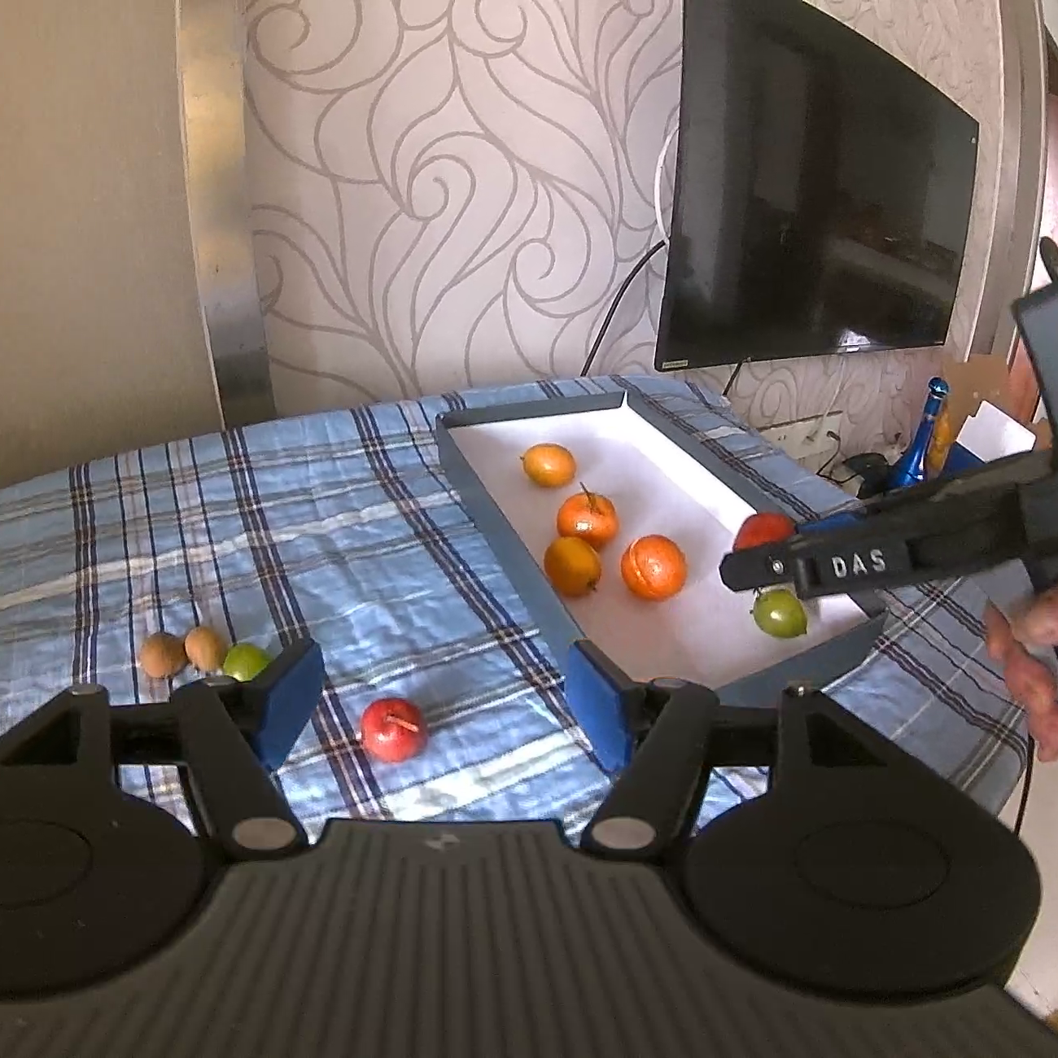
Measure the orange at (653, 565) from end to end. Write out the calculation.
True size ≈ 3.6 cm
Endpoints: (653, 535), (653, 600)
Size in the image = 600 - 535 = 65 px
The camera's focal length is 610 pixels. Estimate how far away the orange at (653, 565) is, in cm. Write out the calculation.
Depth = focal length · true size / size in the image = 610 · 3.6 / 65 = 33.8 cm
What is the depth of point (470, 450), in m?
0.458
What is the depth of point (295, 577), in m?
0.364
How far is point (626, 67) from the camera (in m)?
0.550
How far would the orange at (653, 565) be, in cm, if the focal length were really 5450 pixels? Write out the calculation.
Depth = focal length · true size / size in the image = 5450 · 3.6 / 65 = 301.8 cm
